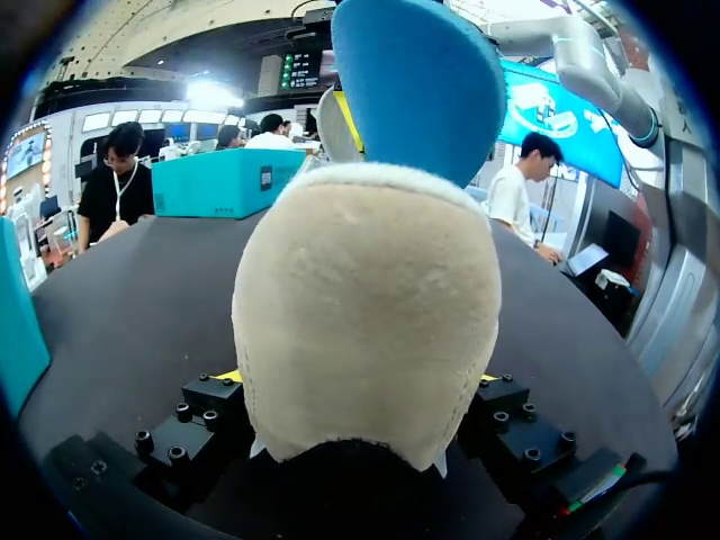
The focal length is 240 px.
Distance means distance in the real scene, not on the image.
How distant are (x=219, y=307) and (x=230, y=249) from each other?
0.452 ft

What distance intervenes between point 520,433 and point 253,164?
0.520 m

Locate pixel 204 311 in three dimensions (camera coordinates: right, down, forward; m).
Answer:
(-0.133, 0.031, 0.175)

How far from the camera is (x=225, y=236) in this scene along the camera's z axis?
330mm

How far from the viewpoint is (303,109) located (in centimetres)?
432.3

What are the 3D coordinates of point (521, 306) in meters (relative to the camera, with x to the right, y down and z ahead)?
(0.191, 0.036, 0.228)

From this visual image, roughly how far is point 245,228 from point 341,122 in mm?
319

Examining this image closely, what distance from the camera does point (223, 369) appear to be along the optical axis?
127 millimetres

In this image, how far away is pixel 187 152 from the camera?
152.24 inches

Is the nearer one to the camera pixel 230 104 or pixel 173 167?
pixel 173 167

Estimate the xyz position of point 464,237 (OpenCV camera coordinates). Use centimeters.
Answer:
(2.1, -0.7, 4.4)

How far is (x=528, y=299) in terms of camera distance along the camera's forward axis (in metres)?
0.244

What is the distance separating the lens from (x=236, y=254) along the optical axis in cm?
28.0

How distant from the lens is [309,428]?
1.93 inches

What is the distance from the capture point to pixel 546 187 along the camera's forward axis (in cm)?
254.6

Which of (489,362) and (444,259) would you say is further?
(489,362)

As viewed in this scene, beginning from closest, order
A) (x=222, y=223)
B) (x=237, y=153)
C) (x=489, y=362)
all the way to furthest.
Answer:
(x=489, y=362), (x=237, y=153), (x=222, y=223)

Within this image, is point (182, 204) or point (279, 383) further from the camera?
point (182, 204)

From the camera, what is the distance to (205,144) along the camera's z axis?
3975 mm

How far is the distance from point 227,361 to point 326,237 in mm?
137

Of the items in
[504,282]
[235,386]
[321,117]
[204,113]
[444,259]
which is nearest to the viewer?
[444,259]

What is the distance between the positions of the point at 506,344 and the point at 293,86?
621.4cm

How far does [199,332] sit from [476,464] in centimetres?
20.5
